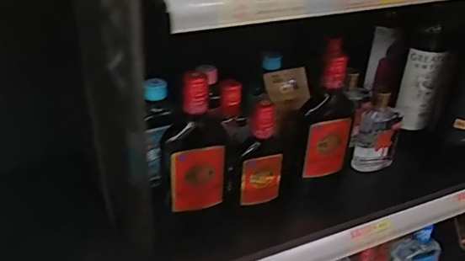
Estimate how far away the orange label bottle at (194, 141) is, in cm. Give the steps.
Edges: (194, 70), (194, 211)
True size ≈ 16.7 cm
Apparent size = 211 − 70 = 141 px
Focal length ≈ 480 px
Distance = focal length × true size / apparent size = 480 × 16.7 / 141 = 56.9 cm
